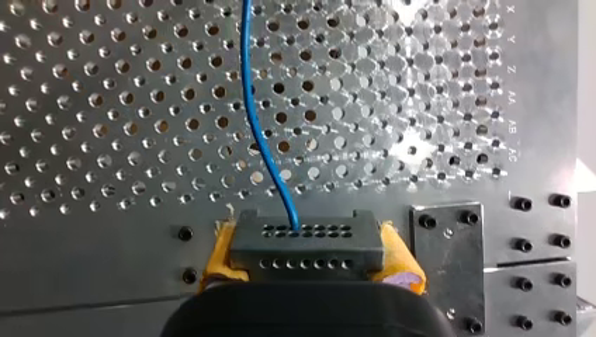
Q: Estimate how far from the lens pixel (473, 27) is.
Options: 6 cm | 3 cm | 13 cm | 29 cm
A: 29 cm
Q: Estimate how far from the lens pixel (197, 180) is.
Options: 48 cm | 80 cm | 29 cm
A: 29 cm
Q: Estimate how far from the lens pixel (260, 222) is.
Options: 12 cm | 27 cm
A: 12 cm
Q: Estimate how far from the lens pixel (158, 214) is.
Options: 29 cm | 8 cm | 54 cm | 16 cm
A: 29 cm
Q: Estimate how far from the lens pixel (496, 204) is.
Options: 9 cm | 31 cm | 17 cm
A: 31 cm
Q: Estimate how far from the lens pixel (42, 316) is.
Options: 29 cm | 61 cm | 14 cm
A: 29 cm
